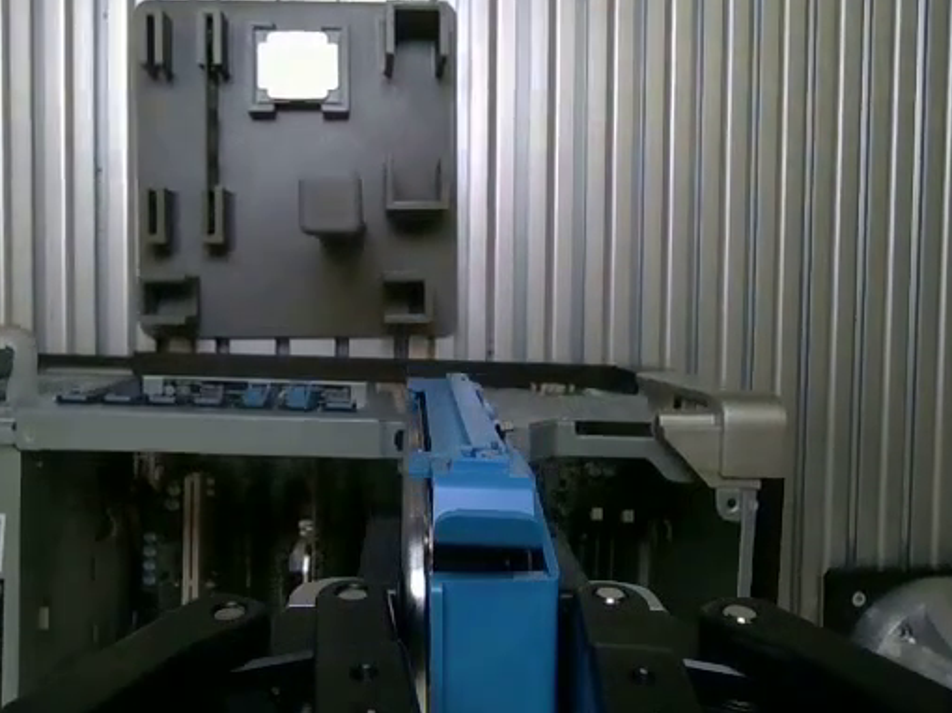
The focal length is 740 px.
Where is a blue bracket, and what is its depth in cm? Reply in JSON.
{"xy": [493, 575], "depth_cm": 12.3}
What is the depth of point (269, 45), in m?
0.462
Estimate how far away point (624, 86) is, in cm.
49.6
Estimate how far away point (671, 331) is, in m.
0.502
